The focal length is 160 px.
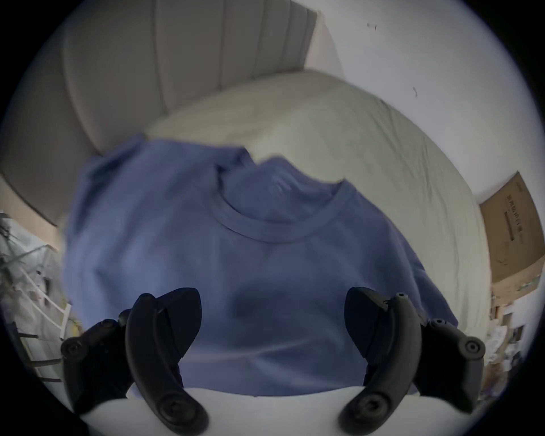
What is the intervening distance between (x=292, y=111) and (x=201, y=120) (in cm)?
16.5

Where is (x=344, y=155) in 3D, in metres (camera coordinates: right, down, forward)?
(0.111, -0.097, 0.222)

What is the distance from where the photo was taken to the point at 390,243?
0.167 metres

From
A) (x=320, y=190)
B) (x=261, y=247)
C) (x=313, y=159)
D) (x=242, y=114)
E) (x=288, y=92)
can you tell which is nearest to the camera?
(x=261, y=247)

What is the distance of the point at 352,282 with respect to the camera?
142 millimetres

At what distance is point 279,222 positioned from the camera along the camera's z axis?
0.159 meters

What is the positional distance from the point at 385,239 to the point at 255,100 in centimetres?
33.0

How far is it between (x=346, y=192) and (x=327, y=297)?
0.128 meters

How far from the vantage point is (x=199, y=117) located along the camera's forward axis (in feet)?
0.733

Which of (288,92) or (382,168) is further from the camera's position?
(288,92)

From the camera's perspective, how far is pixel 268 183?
6.99 inches

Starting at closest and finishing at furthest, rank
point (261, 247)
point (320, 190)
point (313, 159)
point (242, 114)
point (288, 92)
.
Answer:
point (261, 247)
point (320, 190)
point (313, 159)
point (242, 114)
point (288, 92)

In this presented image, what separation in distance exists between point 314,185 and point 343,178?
4.9cm

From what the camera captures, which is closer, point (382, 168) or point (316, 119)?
point (382, 168)

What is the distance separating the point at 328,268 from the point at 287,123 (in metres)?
0.228

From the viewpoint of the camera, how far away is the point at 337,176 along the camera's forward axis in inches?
7.83

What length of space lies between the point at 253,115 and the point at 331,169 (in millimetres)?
161

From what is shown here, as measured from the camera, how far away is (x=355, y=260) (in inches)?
5.97

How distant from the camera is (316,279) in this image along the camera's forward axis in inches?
5.52

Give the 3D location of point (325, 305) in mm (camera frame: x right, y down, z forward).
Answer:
(49, 80, 131)

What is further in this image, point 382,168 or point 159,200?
point 382,168

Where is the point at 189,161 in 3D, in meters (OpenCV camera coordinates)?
(-0.103, -0.071, 0.175)

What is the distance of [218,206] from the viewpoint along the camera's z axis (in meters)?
0.157
